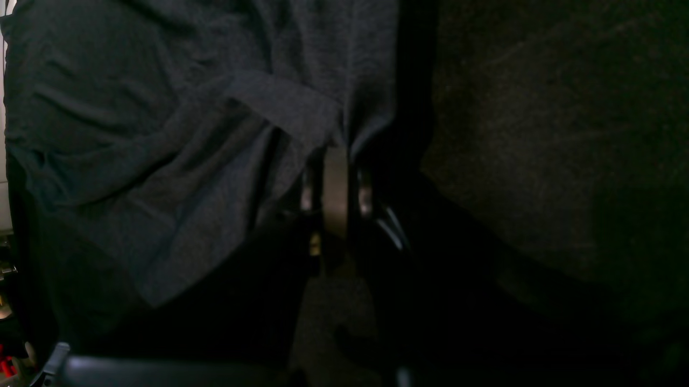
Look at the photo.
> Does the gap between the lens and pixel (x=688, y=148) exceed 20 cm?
no
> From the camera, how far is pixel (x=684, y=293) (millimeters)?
Roughly 71 mm.
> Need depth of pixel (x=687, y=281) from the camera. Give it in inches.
Looks like 2.8 in.
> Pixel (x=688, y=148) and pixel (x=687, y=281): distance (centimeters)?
Roughly 3.3 cm.
